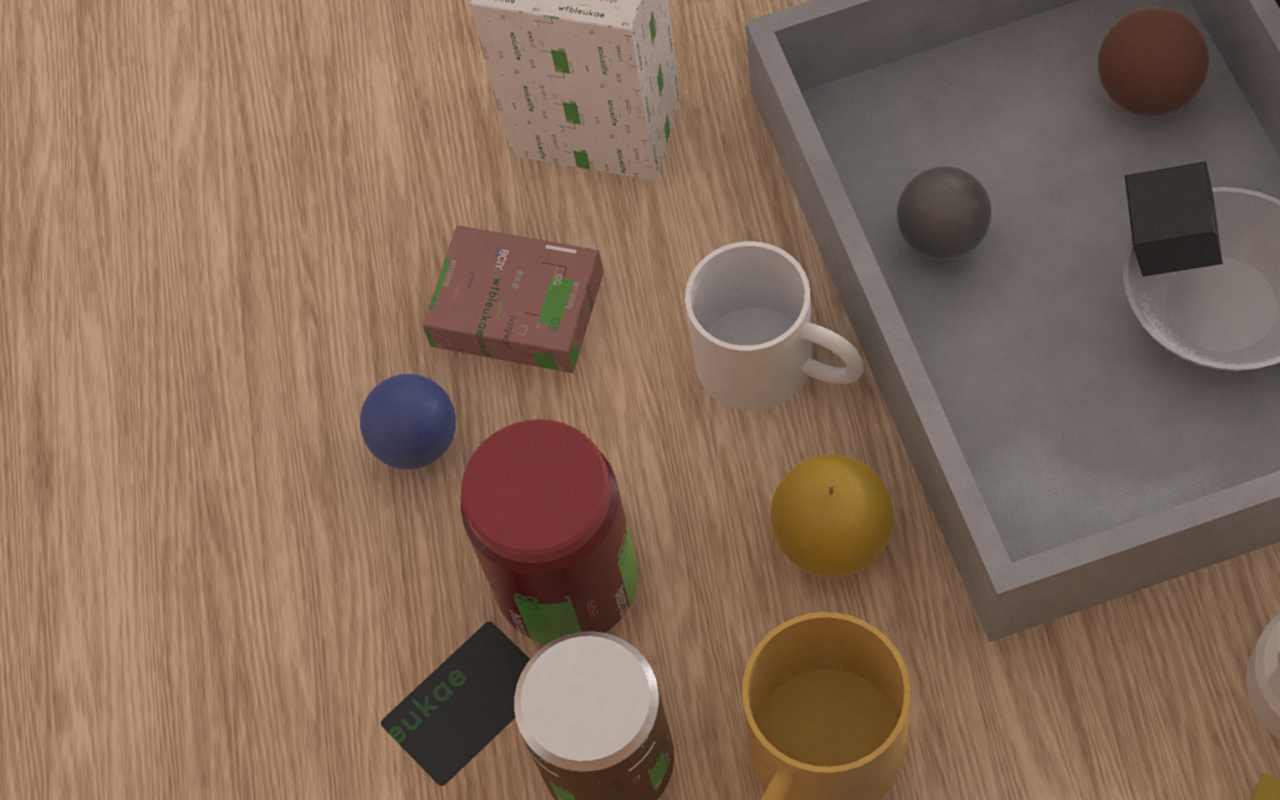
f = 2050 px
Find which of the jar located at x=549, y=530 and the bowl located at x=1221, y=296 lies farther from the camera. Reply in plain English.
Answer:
Looks like the bowl.
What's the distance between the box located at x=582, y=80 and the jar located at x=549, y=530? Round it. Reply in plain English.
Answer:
They're about 0.3 metres apart.
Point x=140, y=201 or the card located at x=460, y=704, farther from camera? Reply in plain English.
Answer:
Point x=140, y=201, I'd say.
